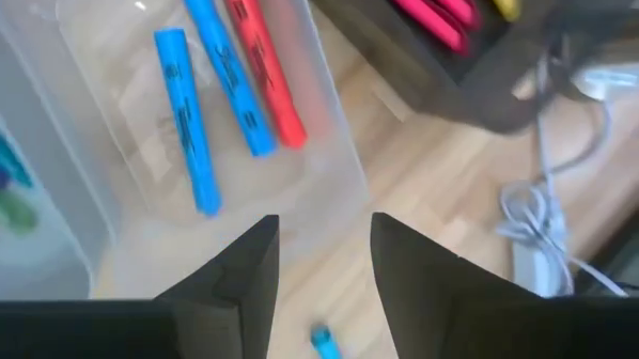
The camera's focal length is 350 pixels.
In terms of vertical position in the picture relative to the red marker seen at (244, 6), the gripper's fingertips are further down.
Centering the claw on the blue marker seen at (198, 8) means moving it 7 centimeters to the left and 7 centimeters up.
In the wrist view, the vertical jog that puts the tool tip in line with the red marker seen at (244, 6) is 7 centimeters up.
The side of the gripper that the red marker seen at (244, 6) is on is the left.
